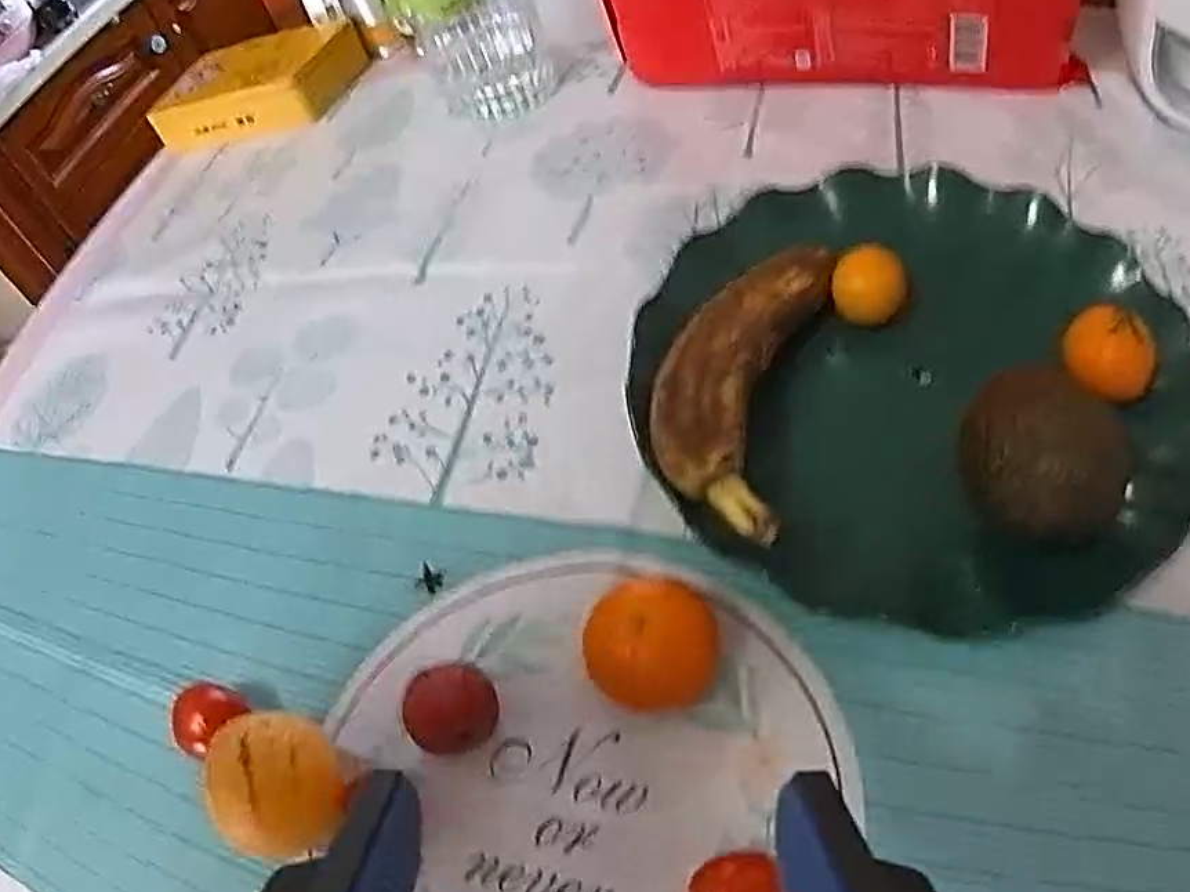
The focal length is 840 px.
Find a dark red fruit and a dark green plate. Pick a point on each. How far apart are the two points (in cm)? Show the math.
Dark red fruit: at (450, 707), depth ≈ 27.8 cm
Dark green plate: at (1168, 449), depth ≈ 26.4 cm
Difference in the image plane ≈ 28.1 cm
Depth difference = 27.8 - 26.4 = 1.4 cm
Total distance = sqrt(difference in the image plane^2 + depth difference^2) = sqrt(28.1^2 + 1.4^2) = 28.1 cm
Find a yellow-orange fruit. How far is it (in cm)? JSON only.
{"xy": [274, 783], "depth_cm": 25.7}
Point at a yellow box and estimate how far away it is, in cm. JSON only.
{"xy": [264, 90], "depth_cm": 53.9}
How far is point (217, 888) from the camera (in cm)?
29.3
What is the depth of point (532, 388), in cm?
37.2
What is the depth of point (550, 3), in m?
0.489
